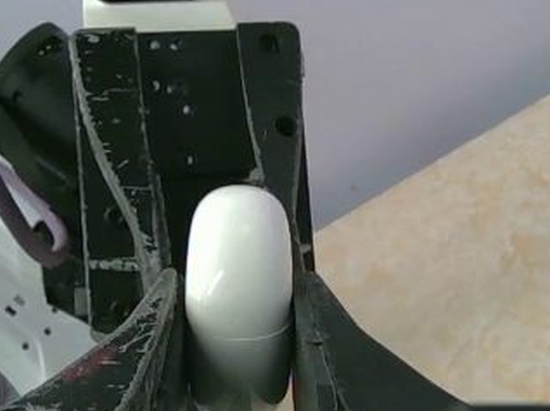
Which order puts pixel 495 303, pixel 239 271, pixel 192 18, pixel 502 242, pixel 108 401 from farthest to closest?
pixel 502 242
pixel 495 303
pixel 192 18
pixel 239 271
pixel 108 401

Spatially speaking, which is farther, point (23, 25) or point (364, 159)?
point (364, 159)

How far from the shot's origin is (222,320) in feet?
0.396

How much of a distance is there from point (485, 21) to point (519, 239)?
29.4cm

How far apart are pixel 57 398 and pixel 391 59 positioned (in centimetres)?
73.0

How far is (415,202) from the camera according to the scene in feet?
2.376

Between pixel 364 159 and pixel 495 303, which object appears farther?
pixel 364 159

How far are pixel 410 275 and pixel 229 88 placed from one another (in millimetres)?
449

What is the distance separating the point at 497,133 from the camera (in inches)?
29.43

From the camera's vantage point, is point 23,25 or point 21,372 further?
point 23,25

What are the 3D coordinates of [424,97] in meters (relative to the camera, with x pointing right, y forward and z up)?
(0.174, 0.791, 0.126)

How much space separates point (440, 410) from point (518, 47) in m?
0.781

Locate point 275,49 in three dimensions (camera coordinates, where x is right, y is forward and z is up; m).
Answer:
(0.000, 0.224, 0.052)

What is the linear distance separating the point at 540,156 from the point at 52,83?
52.5 centimetres

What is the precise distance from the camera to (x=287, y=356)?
0.421ft

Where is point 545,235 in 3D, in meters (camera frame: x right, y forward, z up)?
(0.231, 0.579, -0.026)

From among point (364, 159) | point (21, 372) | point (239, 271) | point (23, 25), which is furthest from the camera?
point (364, 159)

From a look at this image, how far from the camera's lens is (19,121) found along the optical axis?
29.4 centimetres

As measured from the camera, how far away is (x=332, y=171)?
2.675 ft

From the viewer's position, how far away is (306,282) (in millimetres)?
134

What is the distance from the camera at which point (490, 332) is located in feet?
1.728

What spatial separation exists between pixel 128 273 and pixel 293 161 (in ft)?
0.199

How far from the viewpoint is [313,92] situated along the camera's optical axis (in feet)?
2.535
